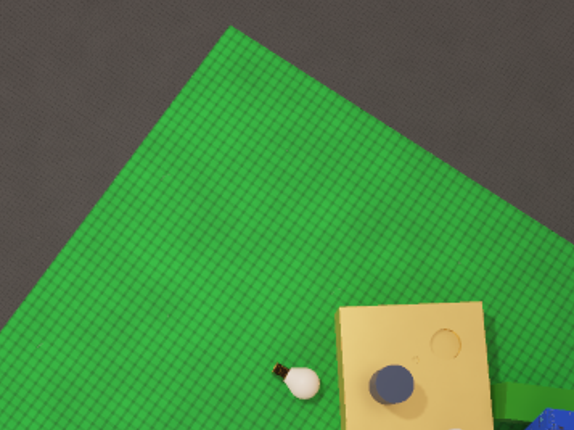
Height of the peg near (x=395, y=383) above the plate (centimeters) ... 4.8
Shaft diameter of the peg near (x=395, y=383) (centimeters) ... 3.9
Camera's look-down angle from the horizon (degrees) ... 74
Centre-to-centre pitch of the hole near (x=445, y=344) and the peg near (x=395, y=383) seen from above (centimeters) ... 7.8
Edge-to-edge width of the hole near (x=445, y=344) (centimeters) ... 3.4
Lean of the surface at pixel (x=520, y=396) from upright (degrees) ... 90
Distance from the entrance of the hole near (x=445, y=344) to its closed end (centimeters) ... 0.8
